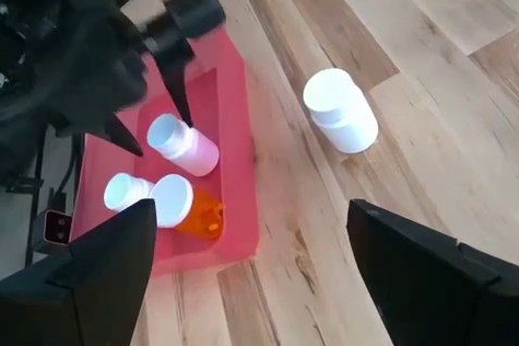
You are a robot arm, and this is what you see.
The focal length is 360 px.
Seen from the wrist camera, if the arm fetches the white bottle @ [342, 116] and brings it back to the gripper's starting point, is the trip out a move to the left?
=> No.
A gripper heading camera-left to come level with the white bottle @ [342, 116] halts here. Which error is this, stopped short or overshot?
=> Overshot.
